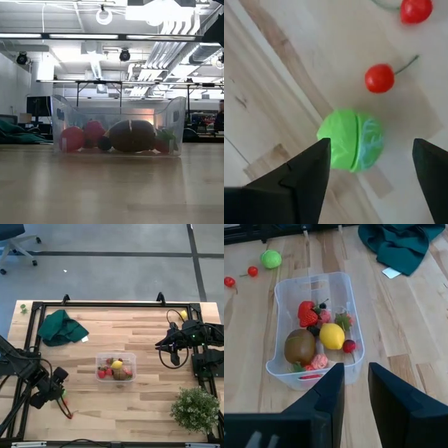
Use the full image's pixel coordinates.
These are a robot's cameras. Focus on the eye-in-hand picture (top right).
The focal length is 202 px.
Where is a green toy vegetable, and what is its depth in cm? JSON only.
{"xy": [351, 140], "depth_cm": 14.4}
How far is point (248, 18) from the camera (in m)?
0.170
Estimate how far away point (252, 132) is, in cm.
18.1
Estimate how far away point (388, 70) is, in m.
0.162
